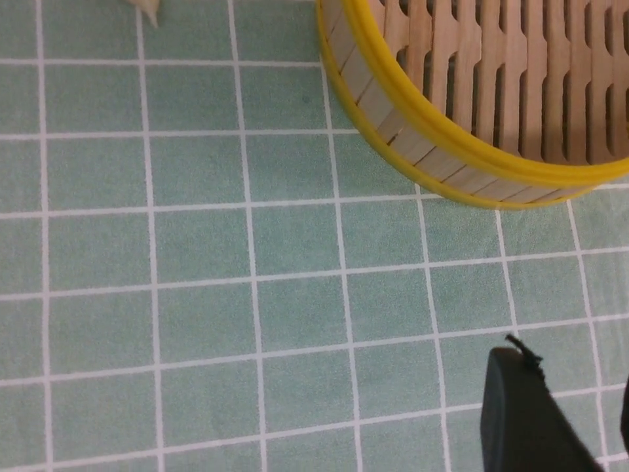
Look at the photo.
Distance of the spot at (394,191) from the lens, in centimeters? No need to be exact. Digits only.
33

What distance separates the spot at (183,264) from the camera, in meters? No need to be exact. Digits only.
0.30

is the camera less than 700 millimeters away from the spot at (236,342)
yes

